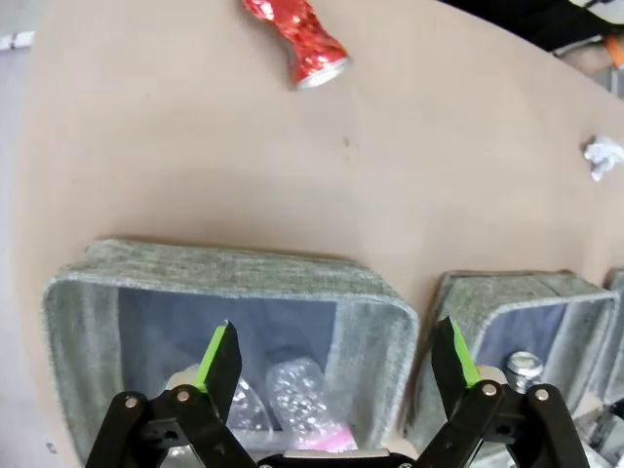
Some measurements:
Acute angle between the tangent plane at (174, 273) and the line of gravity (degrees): 3°
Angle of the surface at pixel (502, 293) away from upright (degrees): 2°
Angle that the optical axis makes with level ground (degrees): 74°
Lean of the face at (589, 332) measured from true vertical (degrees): 5°
